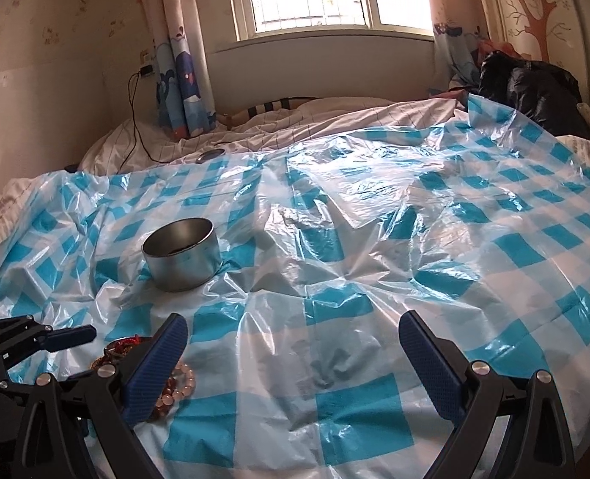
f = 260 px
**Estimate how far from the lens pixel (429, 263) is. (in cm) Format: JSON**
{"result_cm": 24.0}

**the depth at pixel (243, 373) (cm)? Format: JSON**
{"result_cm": 16.3}

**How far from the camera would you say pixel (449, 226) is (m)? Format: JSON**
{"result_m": 0.281}

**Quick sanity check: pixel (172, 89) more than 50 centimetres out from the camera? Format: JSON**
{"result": true}

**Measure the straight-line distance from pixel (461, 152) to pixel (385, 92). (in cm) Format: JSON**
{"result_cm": 76.7}

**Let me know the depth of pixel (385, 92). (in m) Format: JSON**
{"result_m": 1.071}

